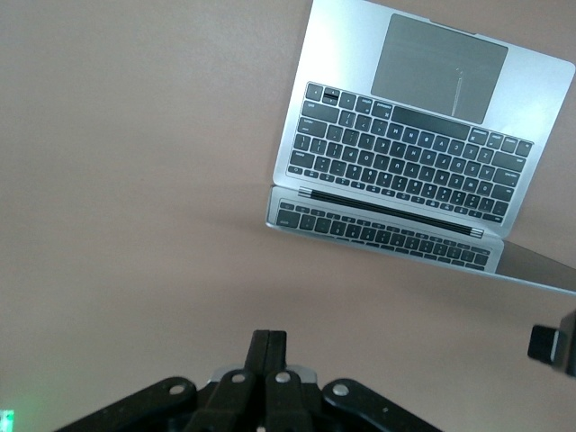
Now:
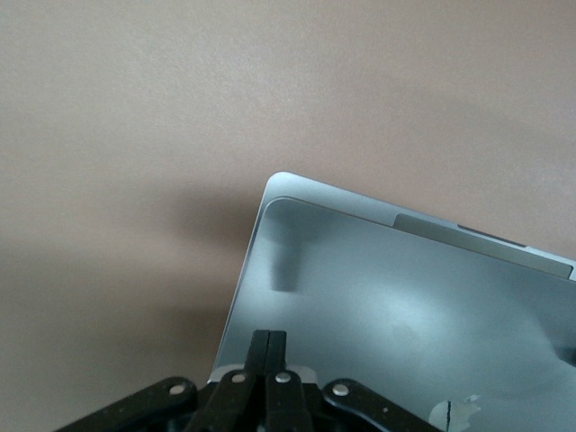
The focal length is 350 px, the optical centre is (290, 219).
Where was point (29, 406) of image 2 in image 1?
[179, 150]
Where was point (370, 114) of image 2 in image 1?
out of view
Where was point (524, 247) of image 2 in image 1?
[474, 35]
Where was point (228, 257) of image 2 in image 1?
[291, 49]
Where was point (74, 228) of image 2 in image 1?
[203, 33]
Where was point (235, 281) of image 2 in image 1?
[296, 64]
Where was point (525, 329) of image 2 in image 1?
[479, 94]
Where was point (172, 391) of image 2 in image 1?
on the gripper
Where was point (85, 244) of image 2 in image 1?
[209, 43]
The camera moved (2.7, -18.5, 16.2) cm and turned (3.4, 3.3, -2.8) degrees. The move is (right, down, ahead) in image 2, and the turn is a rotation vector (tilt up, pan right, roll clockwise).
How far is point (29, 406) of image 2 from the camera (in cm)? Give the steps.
Match in image 1: (179, 150)
Lens distortion: small
With the camera's turn undone = (179, 150) rotated by (-3.4, -3.3, 2.8) degrees = (161, 164)
Shift in y = 164 - 406 = -242 px
Pixels from centre = 164 - 219 = -55 px
Depth = (focal length × move down - pixels from centre × move ahead) / shift = (350 × (-18.5) - (-55) × 16.2) / (-242) = (-6475 - (-891)) / (-242) = -5584 / (-242) = 23.1 cm
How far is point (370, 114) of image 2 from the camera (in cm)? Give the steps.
Match in image 1: out of view, so can't triangulate
Depth ≈ 21.3 cm
